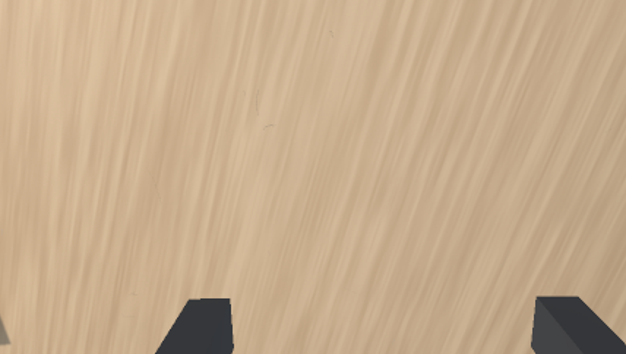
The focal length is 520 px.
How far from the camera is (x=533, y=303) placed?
27.5cm

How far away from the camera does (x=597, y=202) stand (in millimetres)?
257

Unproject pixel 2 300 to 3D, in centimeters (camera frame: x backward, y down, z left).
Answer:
(-30.3, 7.2, 17.6)

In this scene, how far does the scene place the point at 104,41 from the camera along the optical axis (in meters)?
0.26

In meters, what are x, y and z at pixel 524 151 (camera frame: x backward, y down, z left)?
(-0.254, -0.012, -0.105)

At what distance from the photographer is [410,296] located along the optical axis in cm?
28.0

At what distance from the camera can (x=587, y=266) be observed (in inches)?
10.49

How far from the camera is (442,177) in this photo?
26.2 cm

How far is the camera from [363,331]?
28.8 centimetres

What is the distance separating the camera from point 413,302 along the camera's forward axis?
0.921ft

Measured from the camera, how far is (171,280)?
290mm
